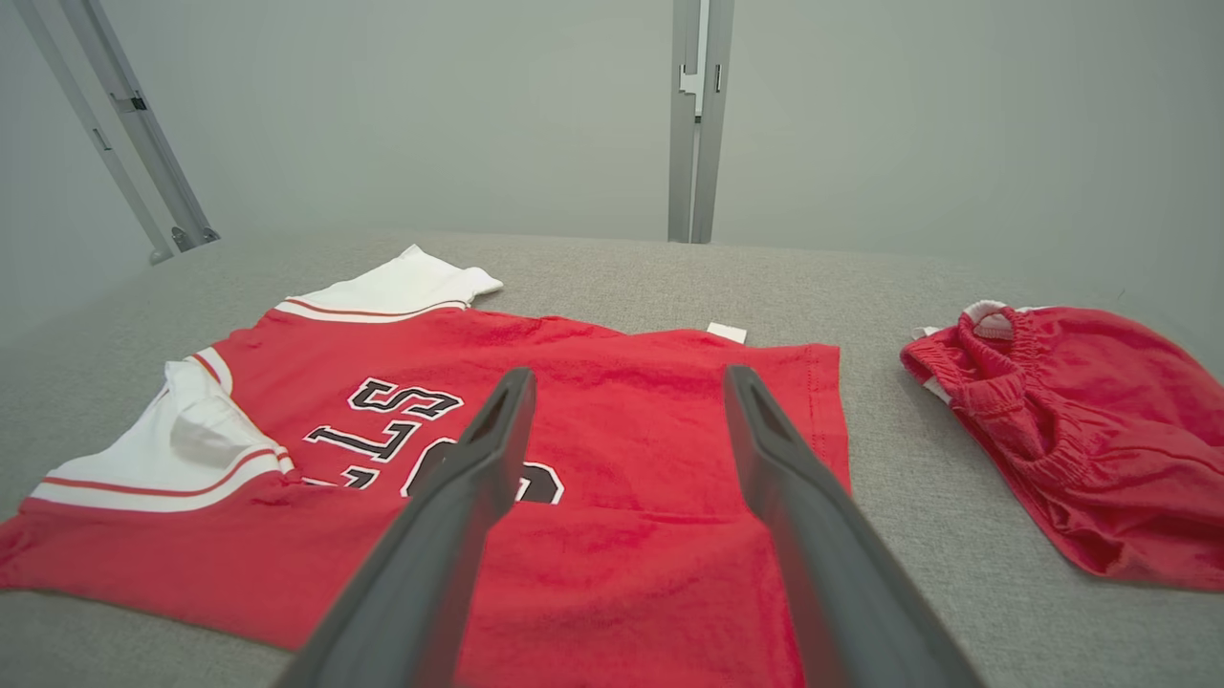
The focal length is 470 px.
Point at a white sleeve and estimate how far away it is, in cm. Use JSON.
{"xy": [414, 285], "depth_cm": 41.3}
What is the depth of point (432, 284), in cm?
41.3
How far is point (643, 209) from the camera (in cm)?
78.9
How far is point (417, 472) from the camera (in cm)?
25.1
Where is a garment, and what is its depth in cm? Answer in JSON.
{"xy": [210, 526], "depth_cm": 23.2}
